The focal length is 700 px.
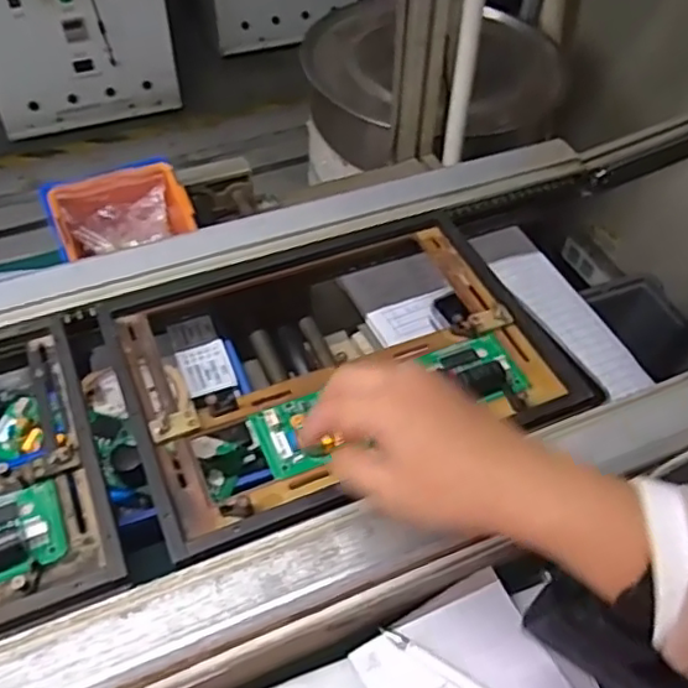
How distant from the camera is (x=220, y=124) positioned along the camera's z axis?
2.321 metres

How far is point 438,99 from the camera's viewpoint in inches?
33.65

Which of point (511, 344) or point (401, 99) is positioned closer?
point (511, 344)

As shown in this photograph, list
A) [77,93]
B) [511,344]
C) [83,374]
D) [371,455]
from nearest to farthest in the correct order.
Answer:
[371,455], [511,344], [83,374], [77,93]

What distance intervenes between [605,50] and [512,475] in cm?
129.7

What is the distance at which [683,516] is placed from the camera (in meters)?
0.304

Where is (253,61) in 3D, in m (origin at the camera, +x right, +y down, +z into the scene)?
(-0.301, -0.936, 2.338)

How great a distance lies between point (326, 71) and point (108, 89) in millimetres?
1208

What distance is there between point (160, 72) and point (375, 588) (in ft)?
6.769

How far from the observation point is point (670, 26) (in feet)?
4.025

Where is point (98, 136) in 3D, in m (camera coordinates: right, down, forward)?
(-0.762, -0.643, 2.195)

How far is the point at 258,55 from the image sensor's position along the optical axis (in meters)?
2.342

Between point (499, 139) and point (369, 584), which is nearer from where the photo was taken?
point (369, 584)

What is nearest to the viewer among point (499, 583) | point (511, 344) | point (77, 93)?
point (499, 583)

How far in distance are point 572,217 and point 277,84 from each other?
1266 millimetres

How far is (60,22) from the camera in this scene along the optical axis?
1917 millimetres

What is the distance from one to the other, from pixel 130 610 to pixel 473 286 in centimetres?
35.0

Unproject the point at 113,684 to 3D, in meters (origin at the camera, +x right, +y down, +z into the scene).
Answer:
(-0.118, 0.175, 0.357)

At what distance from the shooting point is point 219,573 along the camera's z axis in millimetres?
391

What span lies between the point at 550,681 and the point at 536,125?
38.63 inches

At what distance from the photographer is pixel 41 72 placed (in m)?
1.984

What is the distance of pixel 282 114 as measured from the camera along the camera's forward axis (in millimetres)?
2439

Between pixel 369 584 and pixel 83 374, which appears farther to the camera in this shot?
pixel 83 374
